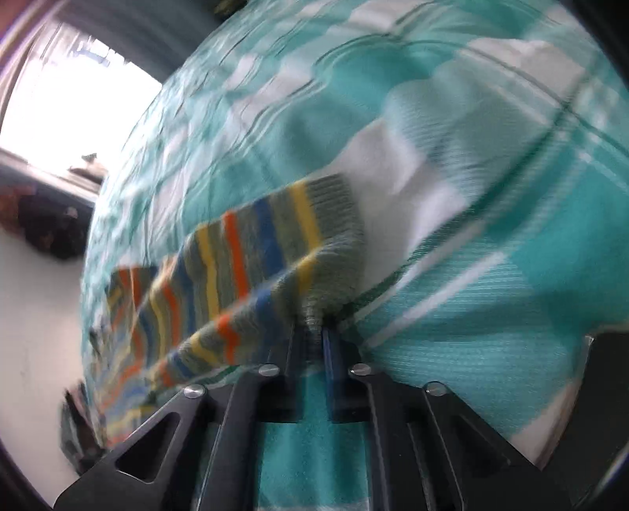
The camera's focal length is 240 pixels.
Which one is closer up, the spot at (359, 218) or the spot at (314, 81)?
Answer:
The spot at (359, 218)
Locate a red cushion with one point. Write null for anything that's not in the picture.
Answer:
null
Depth estimate for the bedspread near (491, 295), please. Roughly is fine. Write null for anything that's not in the picture.
Answer:
Approximately 71 mm
